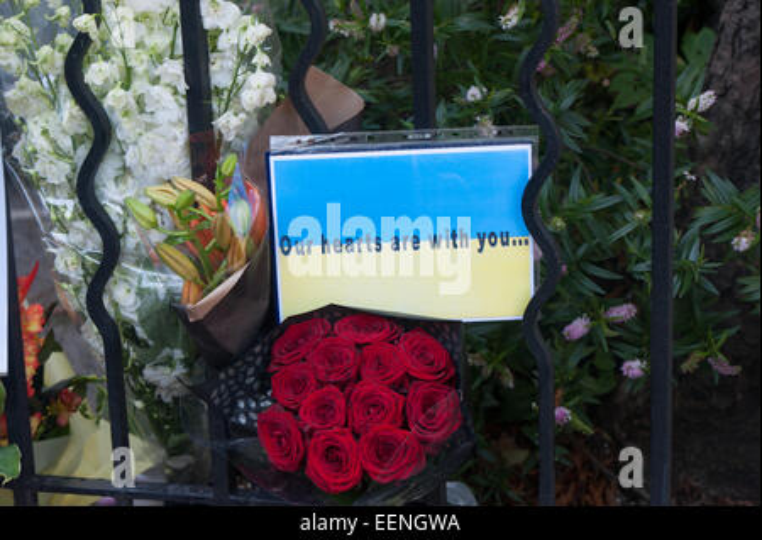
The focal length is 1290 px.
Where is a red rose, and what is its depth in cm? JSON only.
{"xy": [281, 439], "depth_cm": 141.0}
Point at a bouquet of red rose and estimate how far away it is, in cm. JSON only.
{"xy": [347, 408], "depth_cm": 140.2}
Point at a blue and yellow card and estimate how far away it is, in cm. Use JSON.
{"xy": [402, 229], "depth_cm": 143.4}
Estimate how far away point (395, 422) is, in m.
1.391
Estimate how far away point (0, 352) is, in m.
1.600
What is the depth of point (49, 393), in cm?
179.8
